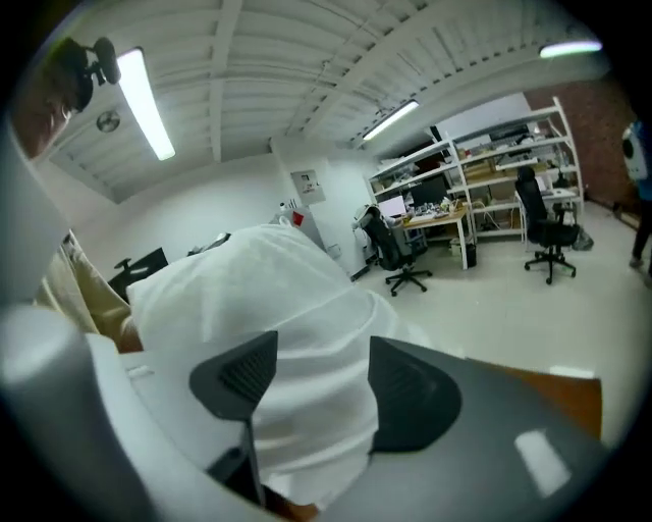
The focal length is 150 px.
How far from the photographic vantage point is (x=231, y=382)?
54 mm
